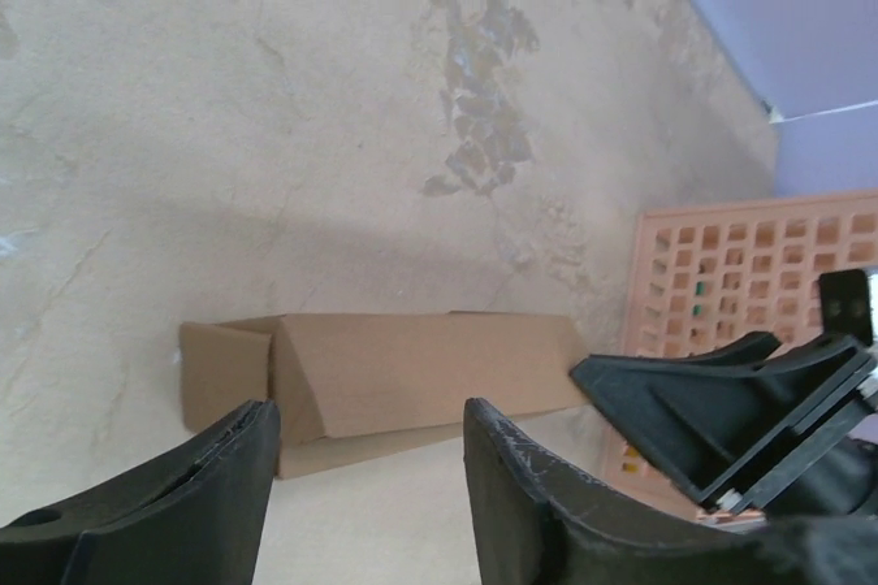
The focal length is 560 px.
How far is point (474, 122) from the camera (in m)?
0.384
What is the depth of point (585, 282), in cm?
47.7
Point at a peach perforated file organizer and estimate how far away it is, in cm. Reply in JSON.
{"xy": [731, 259], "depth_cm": 45.9}
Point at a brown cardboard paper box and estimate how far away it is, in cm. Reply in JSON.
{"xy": [371, 377], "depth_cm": 19.9}
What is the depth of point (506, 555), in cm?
9.3
